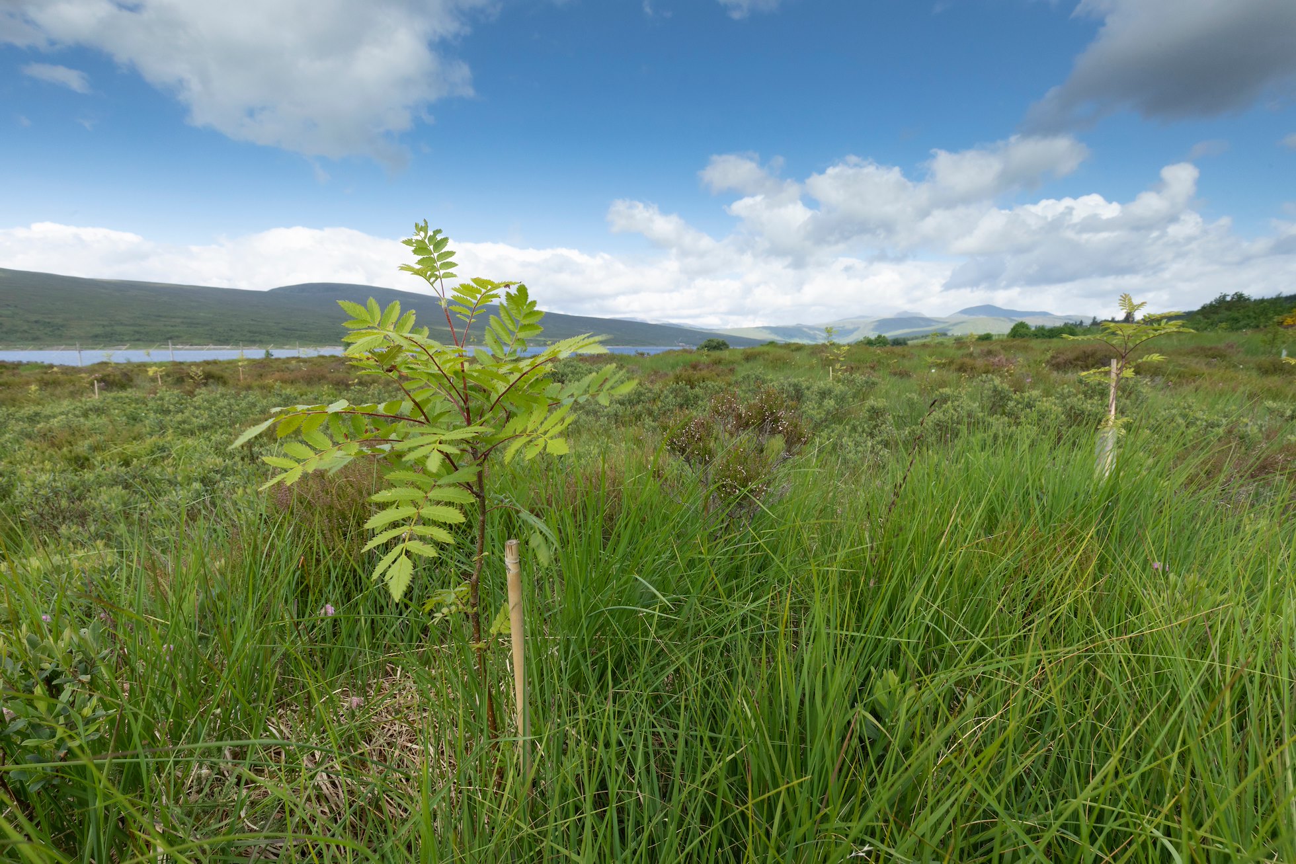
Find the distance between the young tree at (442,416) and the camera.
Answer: Approximately 107.4 centimeters.
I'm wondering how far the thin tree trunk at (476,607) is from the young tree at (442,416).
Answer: Just about 34.5 centimeters.
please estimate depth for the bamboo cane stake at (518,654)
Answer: It's about 106.4 centimeters away.
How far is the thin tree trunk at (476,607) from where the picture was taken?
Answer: Depth: 110.9 centimeters.
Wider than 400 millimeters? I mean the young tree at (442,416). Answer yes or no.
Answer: Yes.
